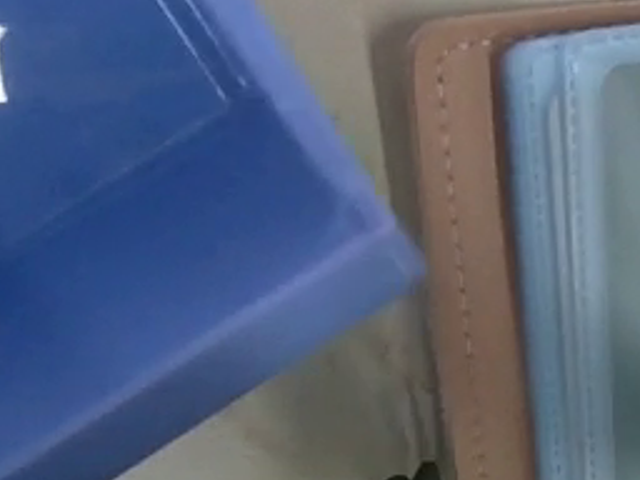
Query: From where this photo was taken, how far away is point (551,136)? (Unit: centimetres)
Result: approximately 13.5 centimetres
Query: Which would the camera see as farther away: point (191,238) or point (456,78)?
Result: point (456,78)
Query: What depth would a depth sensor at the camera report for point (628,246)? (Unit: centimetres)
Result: approximately 13.9 centimetres
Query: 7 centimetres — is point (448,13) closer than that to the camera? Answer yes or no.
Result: no
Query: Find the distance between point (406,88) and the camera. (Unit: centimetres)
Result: approximately 14.0 centimetres
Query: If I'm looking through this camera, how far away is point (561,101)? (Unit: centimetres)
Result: approximately 13.4 centimetres
